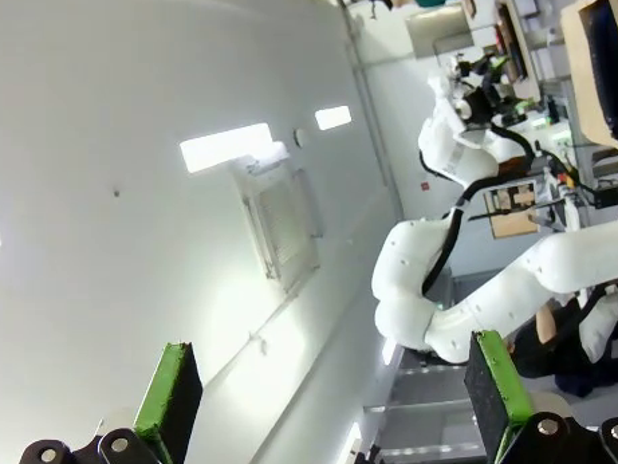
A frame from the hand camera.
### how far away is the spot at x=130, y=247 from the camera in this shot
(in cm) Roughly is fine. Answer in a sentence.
Seen from the camera, the spot at x=130, y=247 lies at a depth of 210 centimeters.

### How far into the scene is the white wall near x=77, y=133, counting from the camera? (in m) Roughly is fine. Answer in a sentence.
In camera coordinates, the white wall near x=77, y=133 has a depth of 1.88 meters.

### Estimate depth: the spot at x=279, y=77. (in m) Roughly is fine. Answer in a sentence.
The distance between the lens and the spot at x=279, y=77 is 3.84 meters.

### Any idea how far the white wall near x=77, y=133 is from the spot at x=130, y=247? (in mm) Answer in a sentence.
The 3D distance between the white wall near x=77, y=133 and the spot at x=130, y=247 comes to 561 millimeters.

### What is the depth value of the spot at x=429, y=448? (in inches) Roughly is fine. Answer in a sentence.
The estimated depth of the spot at x=429, y=448 from the camera is 159 inches.

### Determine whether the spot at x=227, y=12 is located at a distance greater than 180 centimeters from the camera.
yep

